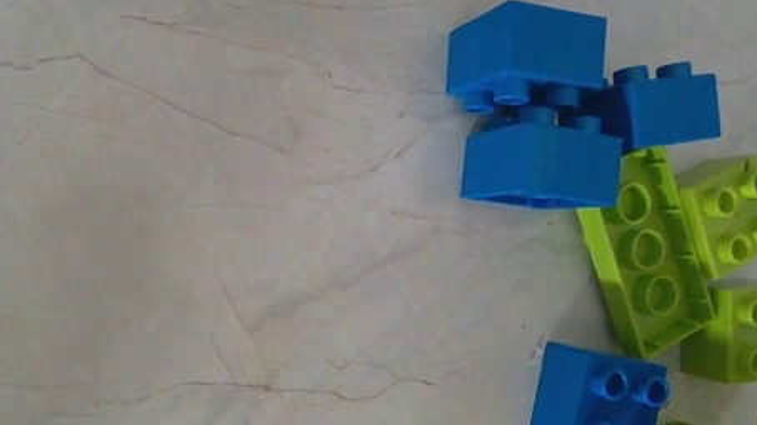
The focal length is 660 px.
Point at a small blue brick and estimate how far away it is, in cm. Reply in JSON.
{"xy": [671, 109], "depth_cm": 18.3}
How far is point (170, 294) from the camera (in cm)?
17.7
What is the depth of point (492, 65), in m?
0.174
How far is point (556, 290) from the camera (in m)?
0.211
